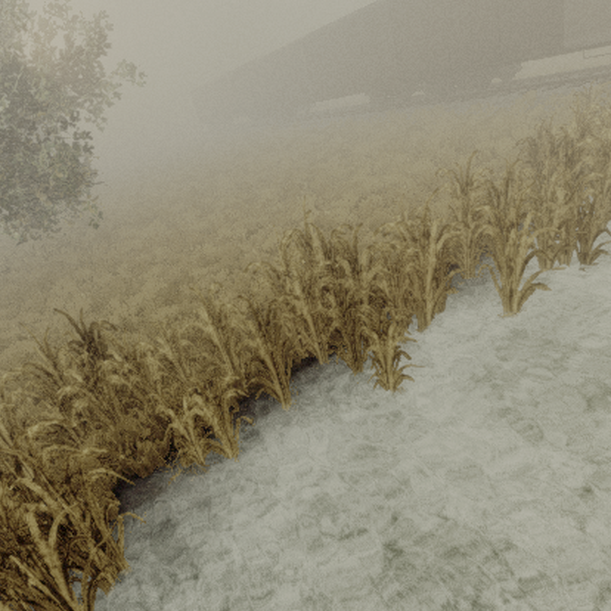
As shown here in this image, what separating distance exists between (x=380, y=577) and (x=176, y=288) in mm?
8059

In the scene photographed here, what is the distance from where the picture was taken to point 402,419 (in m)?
5.72

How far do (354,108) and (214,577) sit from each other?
32779 mm

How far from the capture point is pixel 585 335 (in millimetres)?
6396

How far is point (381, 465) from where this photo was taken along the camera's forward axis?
17.1ft

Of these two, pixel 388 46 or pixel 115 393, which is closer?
pixel 115 393

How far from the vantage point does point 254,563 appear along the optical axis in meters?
4.44

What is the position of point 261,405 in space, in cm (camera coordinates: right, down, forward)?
(-62, 140, 647)

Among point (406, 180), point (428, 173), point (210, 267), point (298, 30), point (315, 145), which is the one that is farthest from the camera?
point (298, 30)

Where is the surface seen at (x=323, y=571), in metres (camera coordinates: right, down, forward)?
(0.17, 2.49, 4.26)

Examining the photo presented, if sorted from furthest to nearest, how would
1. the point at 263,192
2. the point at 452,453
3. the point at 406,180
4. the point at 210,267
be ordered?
1. the point at 263,192
2. the point at 406,180
3. the point at 210,267
4. the point at 452,453

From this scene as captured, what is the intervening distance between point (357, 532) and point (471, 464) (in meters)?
1.43

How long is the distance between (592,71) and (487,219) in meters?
15.2

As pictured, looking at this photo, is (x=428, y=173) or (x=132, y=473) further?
(x=428, y=173)

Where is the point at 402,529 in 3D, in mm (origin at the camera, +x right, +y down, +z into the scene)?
(926, 2167, 4476)

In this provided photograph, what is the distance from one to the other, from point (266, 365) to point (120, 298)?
6.37 metres

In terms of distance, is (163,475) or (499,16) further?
(499,16)

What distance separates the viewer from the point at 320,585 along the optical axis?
415 centimetres

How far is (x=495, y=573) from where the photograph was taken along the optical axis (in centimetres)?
397

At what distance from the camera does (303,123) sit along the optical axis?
34840 mm
